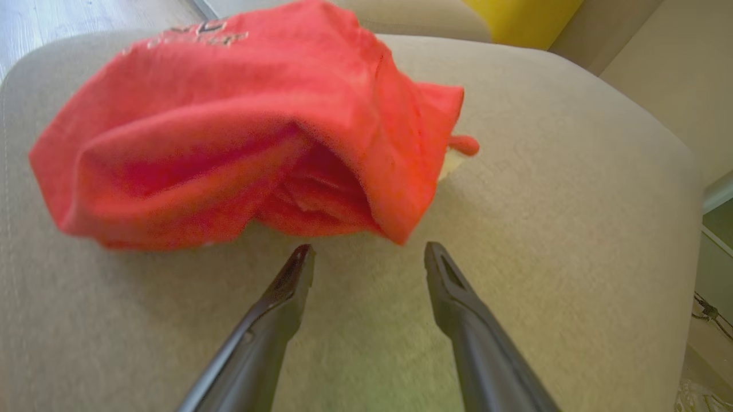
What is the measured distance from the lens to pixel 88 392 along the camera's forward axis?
98 mm

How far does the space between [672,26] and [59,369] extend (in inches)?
53.57

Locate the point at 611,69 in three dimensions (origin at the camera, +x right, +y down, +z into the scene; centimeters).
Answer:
(79.6, -43.7, 88.1)

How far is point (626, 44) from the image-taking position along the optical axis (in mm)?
826

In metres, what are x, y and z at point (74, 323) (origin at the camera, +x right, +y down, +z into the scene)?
(-0.119, 0.049, 0.110)

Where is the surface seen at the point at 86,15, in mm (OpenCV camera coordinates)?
(-938, -638, 890)

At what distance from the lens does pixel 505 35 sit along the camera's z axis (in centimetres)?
77.8

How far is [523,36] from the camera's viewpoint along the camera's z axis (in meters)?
0.781

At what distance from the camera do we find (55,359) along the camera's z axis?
0.101m

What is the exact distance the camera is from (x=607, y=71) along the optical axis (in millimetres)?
886

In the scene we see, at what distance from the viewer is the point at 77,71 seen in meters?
0.183

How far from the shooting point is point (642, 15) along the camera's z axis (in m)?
0.770

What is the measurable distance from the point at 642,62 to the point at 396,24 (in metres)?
0.896

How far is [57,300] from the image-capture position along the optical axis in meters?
0.113
